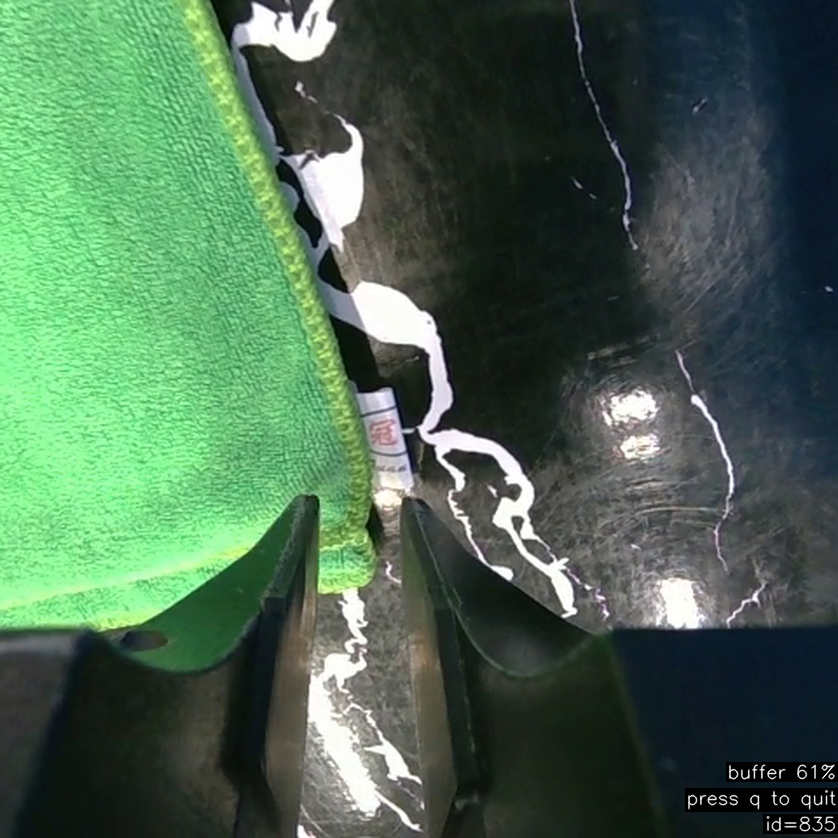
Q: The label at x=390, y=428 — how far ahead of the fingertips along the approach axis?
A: 1.9cm
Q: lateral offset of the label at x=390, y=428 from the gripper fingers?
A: 0.7cm to the right
